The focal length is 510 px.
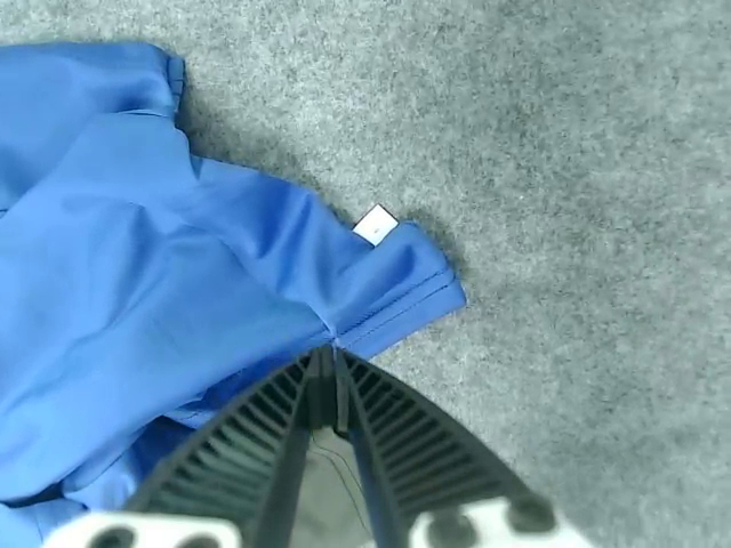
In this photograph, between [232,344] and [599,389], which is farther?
[599,389]

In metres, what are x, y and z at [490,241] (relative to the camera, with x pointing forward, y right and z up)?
(0.231, 0.057, 0.015)

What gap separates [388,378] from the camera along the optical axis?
117 millimetres

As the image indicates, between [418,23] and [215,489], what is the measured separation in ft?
0.661

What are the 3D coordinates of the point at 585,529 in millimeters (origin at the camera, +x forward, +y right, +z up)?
(249, 107, -122)

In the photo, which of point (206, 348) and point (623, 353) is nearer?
point (206, 348)

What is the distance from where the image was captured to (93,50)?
215 millimetres

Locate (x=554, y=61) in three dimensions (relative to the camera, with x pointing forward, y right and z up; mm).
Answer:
(219, 81, 91)

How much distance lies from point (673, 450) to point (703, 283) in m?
0.080

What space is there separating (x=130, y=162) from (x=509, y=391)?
0.625 feet

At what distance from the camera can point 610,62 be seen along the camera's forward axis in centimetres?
21.8

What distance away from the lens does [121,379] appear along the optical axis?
0.628ft

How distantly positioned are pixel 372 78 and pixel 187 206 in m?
0.096

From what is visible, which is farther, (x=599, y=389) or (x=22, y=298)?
(x=599, y=389)

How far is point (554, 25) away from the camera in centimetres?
21.7

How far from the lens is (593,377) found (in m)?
0.239

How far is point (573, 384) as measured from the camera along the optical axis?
0.240 m

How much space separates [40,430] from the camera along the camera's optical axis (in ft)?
0.622

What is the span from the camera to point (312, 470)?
242 mm

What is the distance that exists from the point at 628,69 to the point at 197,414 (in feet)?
0.757

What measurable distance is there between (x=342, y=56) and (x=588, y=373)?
7.11 inches
